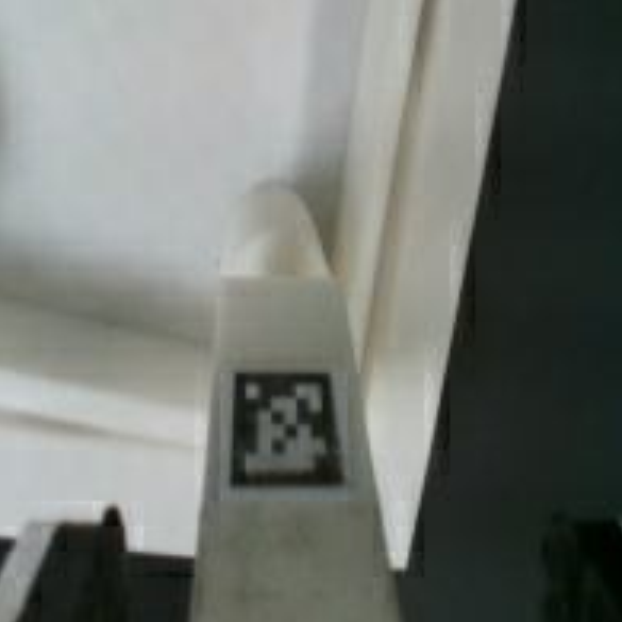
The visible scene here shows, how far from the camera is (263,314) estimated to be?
0.382 feet

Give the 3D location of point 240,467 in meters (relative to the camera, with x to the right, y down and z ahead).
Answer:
(-0.012, 0.016, 0.090)

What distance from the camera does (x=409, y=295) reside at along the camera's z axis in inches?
5.82

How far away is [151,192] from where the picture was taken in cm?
15.4

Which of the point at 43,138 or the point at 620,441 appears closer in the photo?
the point at 43,138

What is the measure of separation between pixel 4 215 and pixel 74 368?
3.5cm

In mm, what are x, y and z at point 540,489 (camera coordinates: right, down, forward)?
(94, 41, 209)

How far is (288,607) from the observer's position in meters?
0.075

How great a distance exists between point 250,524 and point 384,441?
8.2cm

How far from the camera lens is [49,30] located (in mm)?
139

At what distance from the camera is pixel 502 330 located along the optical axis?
0.189m

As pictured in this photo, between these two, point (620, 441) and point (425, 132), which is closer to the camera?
point (425, 132)

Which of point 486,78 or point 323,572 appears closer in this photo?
point 323,572

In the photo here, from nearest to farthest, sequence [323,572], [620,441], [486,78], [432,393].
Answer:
[323,572] → [486,78] → [432,393] → [620,441]

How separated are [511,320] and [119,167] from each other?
14.0 centimetres

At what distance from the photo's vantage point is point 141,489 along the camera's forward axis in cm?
14.7

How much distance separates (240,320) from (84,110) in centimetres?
6.8

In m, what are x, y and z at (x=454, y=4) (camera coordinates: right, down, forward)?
(0.037, -0.045, 0.131)

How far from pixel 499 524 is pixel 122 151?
165 mm

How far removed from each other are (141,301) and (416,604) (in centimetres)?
13.0

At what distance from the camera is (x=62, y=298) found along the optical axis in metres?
0.157

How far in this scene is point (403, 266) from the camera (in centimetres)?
14.6

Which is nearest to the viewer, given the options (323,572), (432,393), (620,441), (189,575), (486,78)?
(323,572)
